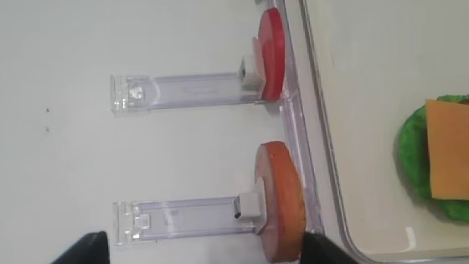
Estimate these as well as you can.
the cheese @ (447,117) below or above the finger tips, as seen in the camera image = above
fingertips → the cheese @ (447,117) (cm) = 31.7
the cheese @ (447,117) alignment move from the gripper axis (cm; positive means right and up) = 21.1, -3.0
